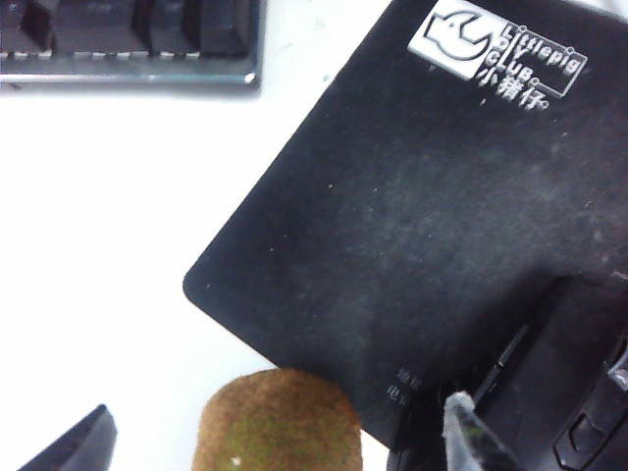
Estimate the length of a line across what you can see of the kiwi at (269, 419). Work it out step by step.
True span ≈ 5.2 cm
Endpoints: (200, 419), (358, 419)
Span in the image = 358 - 200 = 158 px
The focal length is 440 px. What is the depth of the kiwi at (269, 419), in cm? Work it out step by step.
Distance = focal length × true span / span in the image = 440 × 5.2 / 158 = 14.5 cm
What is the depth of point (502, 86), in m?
0.20
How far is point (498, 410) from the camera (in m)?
0.15
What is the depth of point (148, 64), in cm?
17.8
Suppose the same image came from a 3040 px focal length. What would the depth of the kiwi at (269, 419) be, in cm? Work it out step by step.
Distance = focal length × true span / span in the image = 3040 × 5.2 / 158 = 100.1 cm
